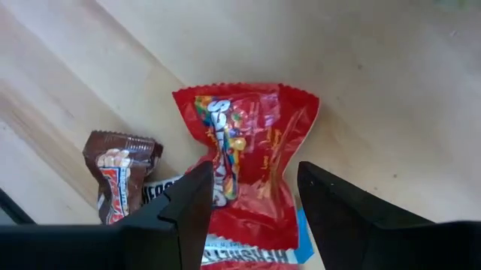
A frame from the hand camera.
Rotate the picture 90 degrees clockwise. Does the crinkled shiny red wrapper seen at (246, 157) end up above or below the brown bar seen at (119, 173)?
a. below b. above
a
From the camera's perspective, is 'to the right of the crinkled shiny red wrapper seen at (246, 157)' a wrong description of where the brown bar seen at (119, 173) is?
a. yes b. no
a
